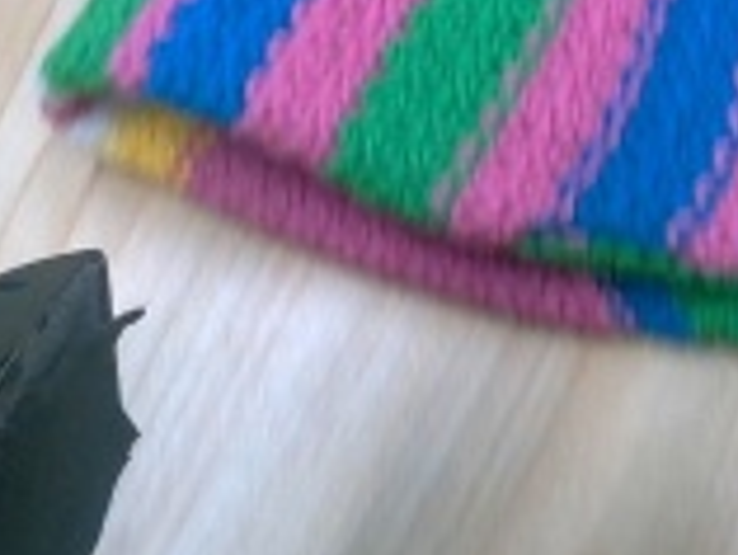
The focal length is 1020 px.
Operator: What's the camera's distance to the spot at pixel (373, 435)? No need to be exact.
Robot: Approximately 0.13m
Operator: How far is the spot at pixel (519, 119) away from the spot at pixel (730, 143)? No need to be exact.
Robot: Approximately 0.03m
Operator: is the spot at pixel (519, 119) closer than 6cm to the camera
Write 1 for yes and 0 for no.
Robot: 0
